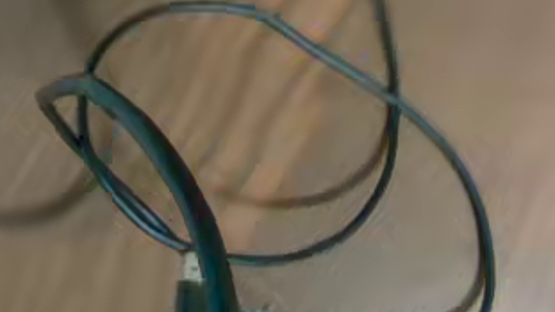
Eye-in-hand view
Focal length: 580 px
Q: What depth does the camera see point (x=57, y=293) at in mm?
A: 295 millimetres
Q: Tell me the distance from the viewpoint to point (x=282, y=113). Use mm.
A: 313 millimetres
Q: From the camera's point of view, is point (x=27, y=189) more than 100 millimetres away?
A: yes
Q: Can you tell how far point (x=0, y=266) is from the camera in mm?
A: 296 millimetres
Q: Need depth of point (x=272, y=221) from the camera. Use mm.
A: 304 millimetres
Q: Report the depth value at point (x=521, y=161). Use mm.
A: 313 millimetres
Q: Quick one: depth of point (x=475, y=114) in mm?
A: 316 millimetres
Q: distance point (x=521, y=161) and point (x=27, y=189)
Use mm.
A: 262 millimetres
